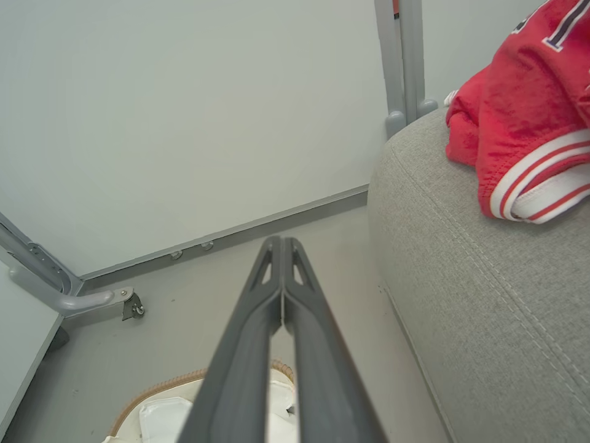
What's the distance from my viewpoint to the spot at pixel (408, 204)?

32.7 cm

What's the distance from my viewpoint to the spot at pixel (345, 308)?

61.3 cm

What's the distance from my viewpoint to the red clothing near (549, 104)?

20.0 cm

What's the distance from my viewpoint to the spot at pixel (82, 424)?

57.4 cm

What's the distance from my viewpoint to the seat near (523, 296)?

20.0 cm

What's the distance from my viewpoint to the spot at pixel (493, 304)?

21.4 cm

